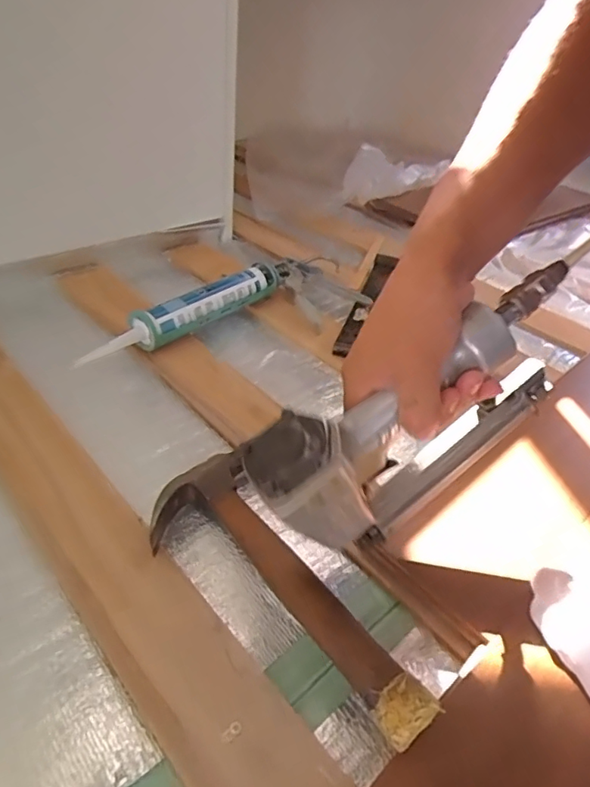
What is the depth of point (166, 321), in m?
0.681
